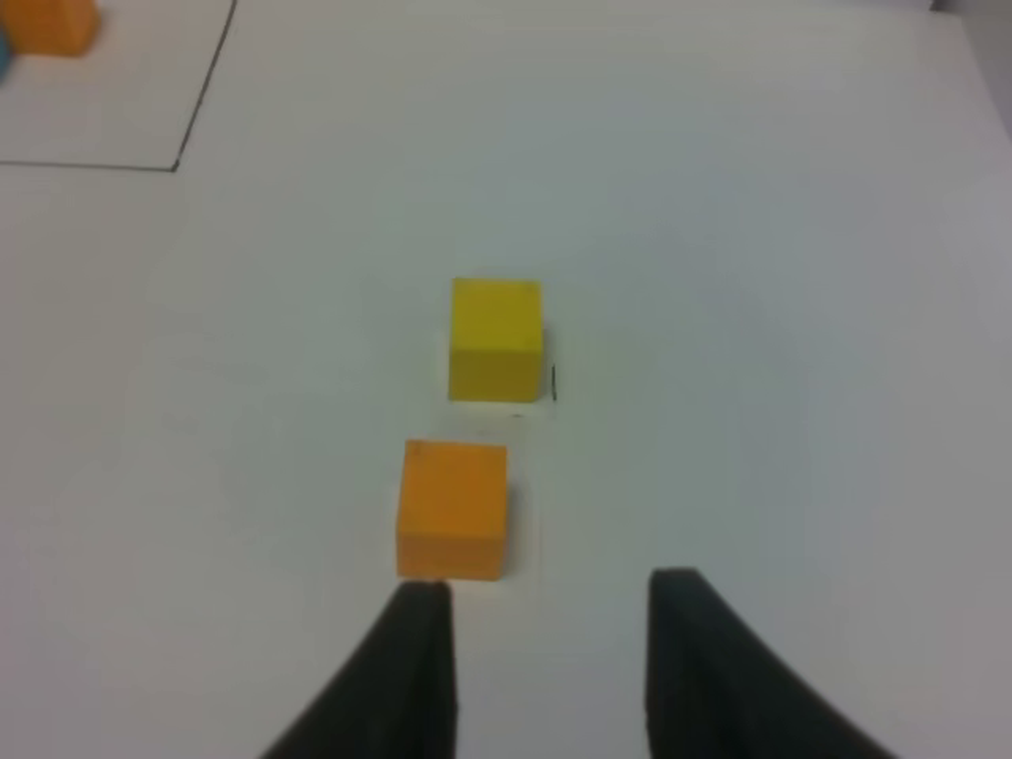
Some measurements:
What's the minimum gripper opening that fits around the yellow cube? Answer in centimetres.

about 4.0 cm

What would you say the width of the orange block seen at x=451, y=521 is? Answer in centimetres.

about 4.0 cm

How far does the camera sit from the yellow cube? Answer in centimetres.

about 41.8 cm

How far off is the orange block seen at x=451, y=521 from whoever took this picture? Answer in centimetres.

about 35.9 cm

